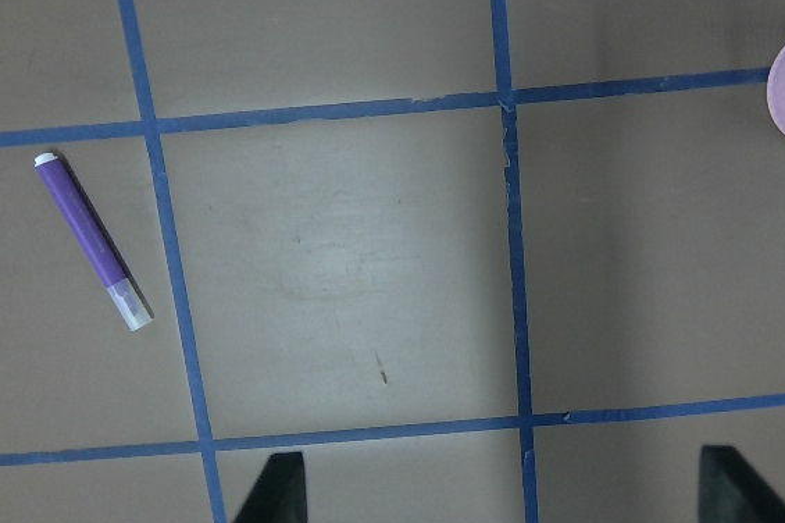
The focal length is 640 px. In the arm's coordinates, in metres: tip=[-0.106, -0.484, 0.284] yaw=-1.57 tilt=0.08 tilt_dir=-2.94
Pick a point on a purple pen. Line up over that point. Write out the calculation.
Purple pen: pixel (53, 173)
Where the gripper would land: (462, 233)
Offset right in the image ≈ -0.273 m
Offset up in the image ≈ 0.049 m
Image right, in the arm's axes = (cos(yaw), sin(yaw)) = (cos(-1.57), sin(-1.57)) = (0.001, -1.000)
Image up, in the arm's axes = (-sin(yaw), cos(yaw)) = (1.000, 0.001)
Move = offset right × image right + offset up × image up = -0.273 × (0.001, -1.000) + 0.049 × (1.000, 0.001) = (0.049, 0.273) m
Goal = tip + move = (-0.106, -0.484) + (0.049, 0.273) = (-0.057, -0.211) m
Length of the move = √(0.049² + 0.273²) = 0.277 m
Already lined up (within 0.02 m)? 0.277 ≥ 0.02, so no
